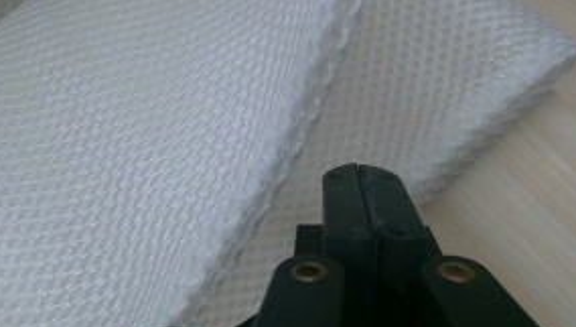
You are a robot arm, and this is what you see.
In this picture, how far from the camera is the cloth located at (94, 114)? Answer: The cloth located at (94, 114) lies at roughly 138 mm from the camera.
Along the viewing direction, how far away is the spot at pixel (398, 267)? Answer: The distance between the lens and the spot at pixel (398, 267) is 74 mm.
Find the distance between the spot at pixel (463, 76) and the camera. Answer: The scene depth at the spot at pixel (463, 76) is 131 mm.
